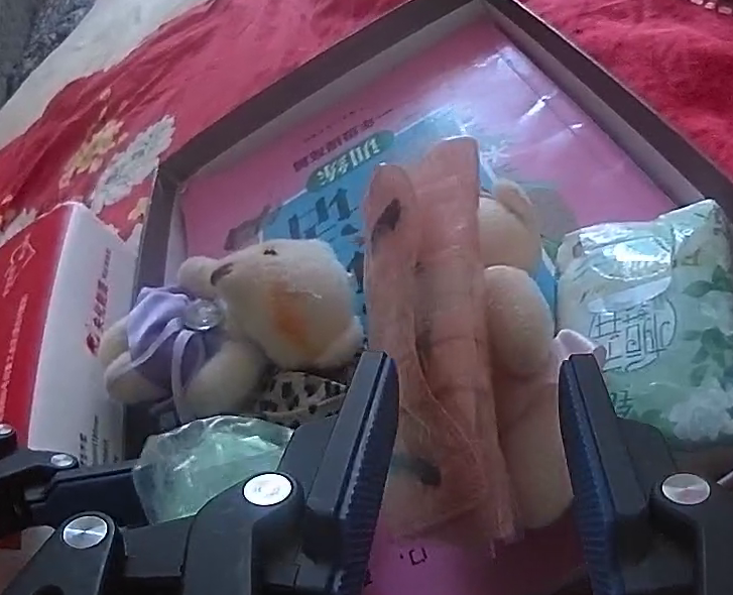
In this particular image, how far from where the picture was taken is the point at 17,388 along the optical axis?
7.90 inches

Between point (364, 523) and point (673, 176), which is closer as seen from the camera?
point (364, 523)

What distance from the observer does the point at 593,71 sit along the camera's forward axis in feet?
0.707

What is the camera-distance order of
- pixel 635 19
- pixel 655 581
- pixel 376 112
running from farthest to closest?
1. pixel 376 112
2. pixel 635 19
3. pixel 655 581

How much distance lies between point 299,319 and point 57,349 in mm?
101

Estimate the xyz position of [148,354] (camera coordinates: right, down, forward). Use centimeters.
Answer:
(-7.5, 2.1, 20.4)

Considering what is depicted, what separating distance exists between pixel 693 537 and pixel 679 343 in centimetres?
7.5

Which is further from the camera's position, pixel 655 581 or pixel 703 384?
pixel 703 384

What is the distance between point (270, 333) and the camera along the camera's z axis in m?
0.207

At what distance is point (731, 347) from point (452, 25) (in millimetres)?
267

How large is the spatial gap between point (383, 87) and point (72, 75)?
0.820 metres

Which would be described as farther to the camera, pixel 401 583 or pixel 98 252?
pixel 98 252

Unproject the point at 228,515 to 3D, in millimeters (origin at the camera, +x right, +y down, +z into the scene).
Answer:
(-19, 29, 80)

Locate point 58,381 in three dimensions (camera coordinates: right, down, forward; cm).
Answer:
(-11.6, 3.4, 21.2)

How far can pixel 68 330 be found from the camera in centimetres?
23.2

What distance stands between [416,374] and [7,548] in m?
0.141

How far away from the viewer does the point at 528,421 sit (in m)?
0.134

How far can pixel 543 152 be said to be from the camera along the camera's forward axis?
0.792 ft

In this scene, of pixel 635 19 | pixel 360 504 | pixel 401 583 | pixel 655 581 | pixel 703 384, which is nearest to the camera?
pixel 655 581

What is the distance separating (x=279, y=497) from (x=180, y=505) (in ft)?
0.266

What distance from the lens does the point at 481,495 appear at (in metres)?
0.127

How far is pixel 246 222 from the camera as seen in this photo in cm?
32.6

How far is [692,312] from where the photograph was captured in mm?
135
